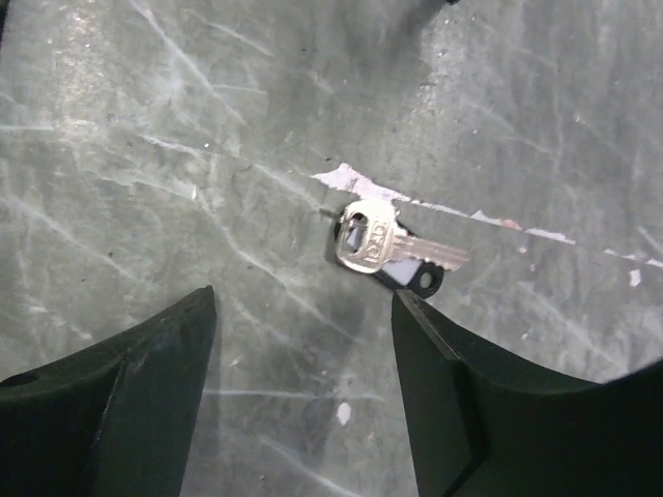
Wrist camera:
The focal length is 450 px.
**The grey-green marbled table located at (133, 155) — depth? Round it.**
0.14m

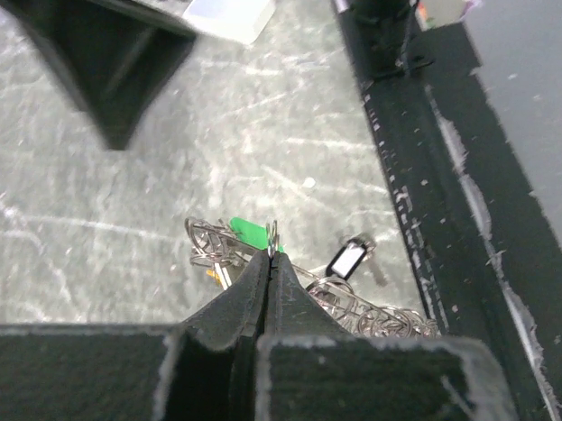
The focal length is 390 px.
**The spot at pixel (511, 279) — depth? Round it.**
0.31m

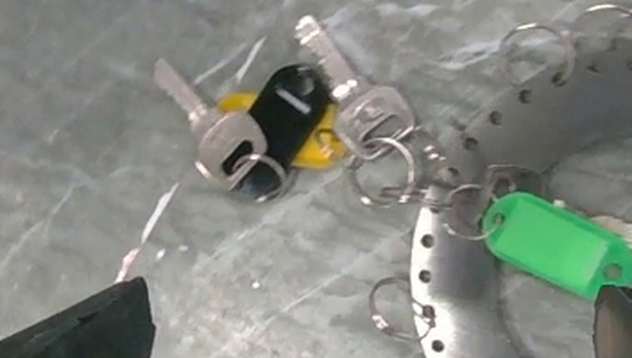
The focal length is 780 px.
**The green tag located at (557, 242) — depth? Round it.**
0.23m

